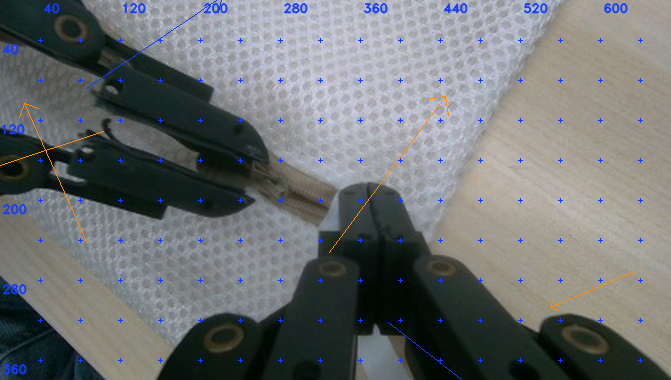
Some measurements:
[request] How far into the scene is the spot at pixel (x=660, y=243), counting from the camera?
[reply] 0.103 m
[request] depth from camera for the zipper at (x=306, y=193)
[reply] 0.114 m
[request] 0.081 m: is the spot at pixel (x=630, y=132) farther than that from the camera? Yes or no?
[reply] yes
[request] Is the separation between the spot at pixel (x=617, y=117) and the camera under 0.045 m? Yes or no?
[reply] no
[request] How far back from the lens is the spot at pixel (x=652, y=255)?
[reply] 0.103 m
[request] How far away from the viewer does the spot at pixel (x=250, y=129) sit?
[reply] 0.095 m
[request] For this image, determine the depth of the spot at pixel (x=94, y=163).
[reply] 0.076 m
